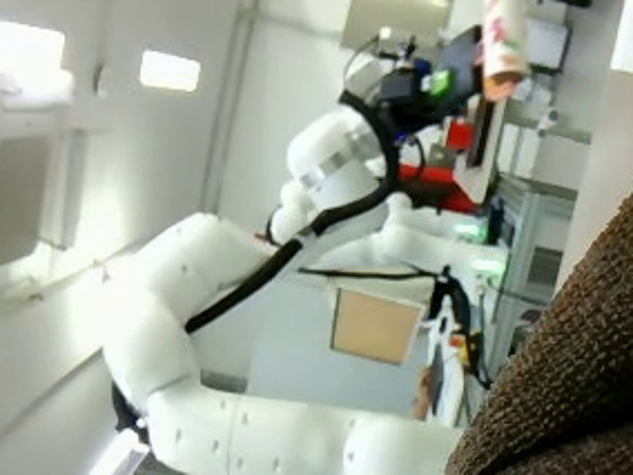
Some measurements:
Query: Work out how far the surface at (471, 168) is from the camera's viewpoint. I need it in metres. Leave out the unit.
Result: 2.607
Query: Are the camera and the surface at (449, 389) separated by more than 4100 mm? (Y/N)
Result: N
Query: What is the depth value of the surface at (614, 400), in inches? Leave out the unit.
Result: 4.5
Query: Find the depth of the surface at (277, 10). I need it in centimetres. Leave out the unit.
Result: 599.8
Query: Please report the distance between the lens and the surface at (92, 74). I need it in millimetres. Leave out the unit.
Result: 3722
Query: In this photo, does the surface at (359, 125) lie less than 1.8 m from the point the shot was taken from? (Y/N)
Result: Y
